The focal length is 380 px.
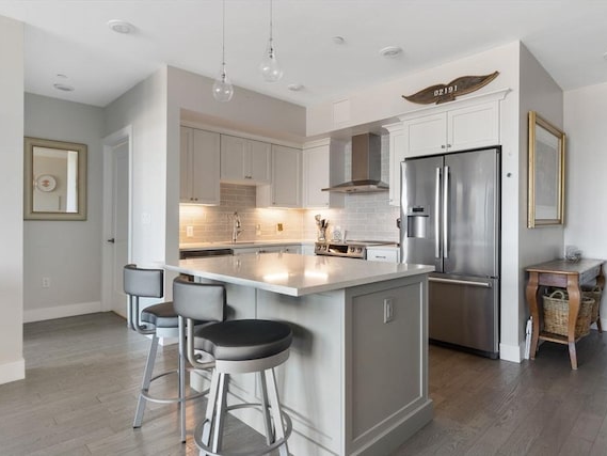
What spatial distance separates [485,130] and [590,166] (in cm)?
181

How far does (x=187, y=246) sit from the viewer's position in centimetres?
430

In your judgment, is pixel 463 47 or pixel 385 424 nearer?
pixel 385 424

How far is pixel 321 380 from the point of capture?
1.86 meters

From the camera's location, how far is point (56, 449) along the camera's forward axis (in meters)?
2.01

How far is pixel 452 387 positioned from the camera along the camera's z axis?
2757 millimetres

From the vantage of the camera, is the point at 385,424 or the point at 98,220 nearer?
the point at 385,424

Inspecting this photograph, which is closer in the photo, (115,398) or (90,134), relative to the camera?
(115,398)

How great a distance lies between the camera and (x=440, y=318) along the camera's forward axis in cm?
366

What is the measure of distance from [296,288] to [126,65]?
134 inches

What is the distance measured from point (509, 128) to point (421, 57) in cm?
105

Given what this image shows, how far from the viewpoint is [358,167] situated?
5.03 meters

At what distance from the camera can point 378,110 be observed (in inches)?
171

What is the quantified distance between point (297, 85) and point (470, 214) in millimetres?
2362

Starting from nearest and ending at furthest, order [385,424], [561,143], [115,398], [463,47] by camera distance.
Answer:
[385,424] → [115,398] → [463,47] → [561,143]

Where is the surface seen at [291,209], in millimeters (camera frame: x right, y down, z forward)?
(-182, -283, 5931)

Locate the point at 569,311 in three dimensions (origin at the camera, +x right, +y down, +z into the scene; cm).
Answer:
(220, 69, 314)

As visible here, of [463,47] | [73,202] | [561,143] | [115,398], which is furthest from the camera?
[73,202]

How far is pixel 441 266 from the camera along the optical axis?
365 centimetres

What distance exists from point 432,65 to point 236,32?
1935 mm

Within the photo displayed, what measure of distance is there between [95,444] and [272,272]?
4.37 ft

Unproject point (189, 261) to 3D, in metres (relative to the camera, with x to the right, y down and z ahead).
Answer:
(-0.78, 0.23, 2.61)

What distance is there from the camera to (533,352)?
10.9 ft
